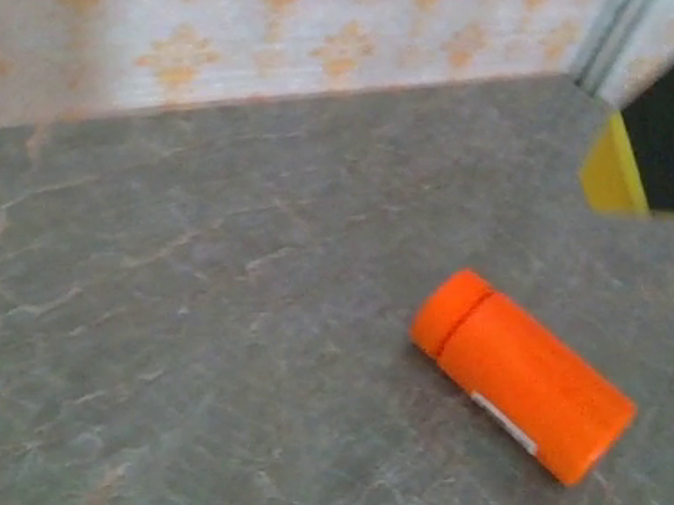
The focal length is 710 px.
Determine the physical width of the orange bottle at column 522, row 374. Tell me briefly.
roughly 4.9 centimeters

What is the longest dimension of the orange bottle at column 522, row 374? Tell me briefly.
11.0 centimeters, roughly.

